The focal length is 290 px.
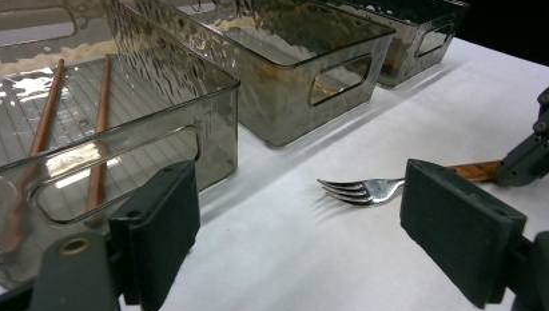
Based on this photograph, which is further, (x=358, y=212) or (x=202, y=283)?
(x=358, y=212)

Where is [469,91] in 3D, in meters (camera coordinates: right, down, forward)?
(0.247, -0.081, 0.362)

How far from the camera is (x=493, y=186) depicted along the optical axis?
234 millimetres

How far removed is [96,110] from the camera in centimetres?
27.0

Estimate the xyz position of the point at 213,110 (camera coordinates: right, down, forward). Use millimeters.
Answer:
(-36, -27, 171)

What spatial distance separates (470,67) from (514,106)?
0.106 meters

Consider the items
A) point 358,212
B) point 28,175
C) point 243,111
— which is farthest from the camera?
point 243,111

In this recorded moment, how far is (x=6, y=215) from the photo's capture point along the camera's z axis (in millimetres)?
124

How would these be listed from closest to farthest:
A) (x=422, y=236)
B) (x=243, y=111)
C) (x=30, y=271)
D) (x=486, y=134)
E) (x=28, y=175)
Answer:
(x=422, y=236)
(x=28, y=175)
(x=30, y=271)
(x=243, y=111)
(x=486, y=134)

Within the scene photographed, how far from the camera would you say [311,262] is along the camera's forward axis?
0.175 meters

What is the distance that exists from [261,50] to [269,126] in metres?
0.205

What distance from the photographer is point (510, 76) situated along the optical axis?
402 millimetres

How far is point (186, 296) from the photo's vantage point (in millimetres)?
155

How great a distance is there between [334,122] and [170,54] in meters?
0.161

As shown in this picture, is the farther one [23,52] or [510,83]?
[510,83]

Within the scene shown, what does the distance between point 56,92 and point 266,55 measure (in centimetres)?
24.0

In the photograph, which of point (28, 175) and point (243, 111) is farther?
point (243, 111)

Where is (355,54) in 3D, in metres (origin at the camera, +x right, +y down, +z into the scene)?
(0.070, -0.087, 0.247)

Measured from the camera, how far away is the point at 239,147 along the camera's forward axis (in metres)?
0.249

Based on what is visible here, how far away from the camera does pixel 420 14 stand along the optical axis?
0.409 metres

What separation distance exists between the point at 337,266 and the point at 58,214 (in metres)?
0.177

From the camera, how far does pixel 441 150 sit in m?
0.267

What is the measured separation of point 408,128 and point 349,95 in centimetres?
6.9
